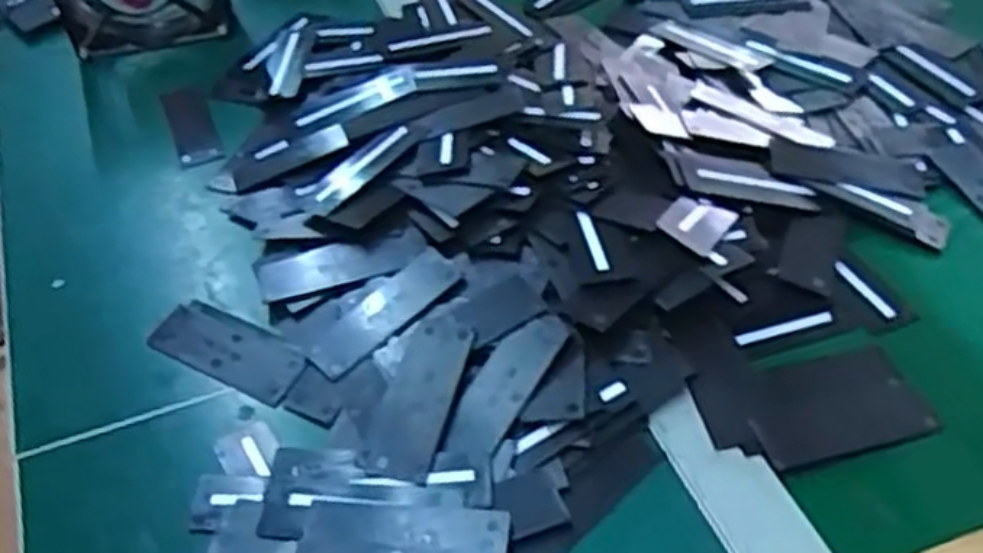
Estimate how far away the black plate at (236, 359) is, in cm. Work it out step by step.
Edges: (164, 318), (295, 382)
Actual size ≈ 8.1 cm
Apparent size = √((295 − 164)² + (382 − 318)²) = 146 px
Focal length ≈ 990 px
Distance = focal length × actual size ÷ apparent size = 990 × 8.1 ÷ 146 = 54.9 cm
